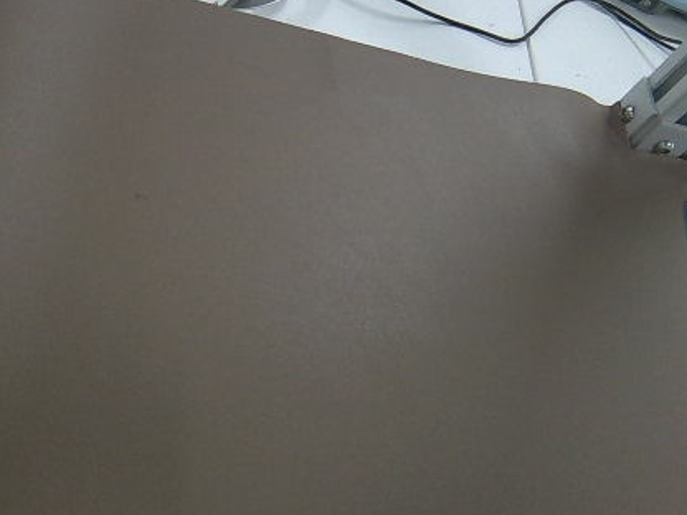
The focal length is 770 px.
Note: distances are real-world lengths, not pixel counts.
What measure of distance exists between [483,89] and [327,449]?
0.707ft

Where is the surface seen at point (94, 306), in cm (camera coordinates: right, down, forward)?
(-8.8, 1.7, 26.8)

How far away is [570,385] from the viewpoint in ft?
1.07

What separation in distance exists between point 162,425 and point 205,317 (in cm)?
4.4

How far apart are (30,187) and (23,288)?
0.138ft

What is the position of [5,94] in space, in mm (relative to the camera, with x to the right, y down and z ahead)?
(-133, -64, 297)

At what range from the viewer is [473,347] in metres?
0.32

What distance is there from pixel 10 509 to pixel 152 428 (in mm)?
49

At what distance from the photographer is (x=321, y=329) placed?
297mm

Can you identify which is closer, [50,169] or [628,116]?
[50,169]

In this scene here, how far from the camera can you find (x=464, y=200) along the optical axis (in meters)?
0.36

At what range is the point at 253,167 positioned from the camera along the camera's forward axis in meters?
0.32

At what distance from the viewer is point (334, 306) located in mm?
304

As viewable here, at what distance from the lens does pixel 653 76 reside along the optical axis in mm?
408

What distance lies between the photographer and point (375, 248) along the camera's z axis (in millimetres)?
326

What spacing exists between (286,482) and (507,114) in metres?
0.23

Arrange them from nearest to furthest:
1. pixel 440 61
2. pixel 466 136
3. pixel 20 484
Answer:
pixel 20 484
pixel 466 136
pixel 440 61

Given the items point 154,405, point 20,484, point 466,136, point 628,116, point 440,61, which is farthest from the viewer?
point 440,61

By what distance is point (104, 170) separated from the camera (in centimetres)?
29.7

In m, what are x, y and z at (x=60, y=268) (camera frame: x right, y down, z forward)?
(-0.101, 0.004, 0.270)

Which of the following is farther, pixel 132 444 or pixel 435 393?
pixel 435 393

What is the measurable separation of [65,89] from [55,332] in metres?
0.11

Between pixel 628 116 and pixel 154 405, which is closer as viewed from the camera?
pixel 154 405
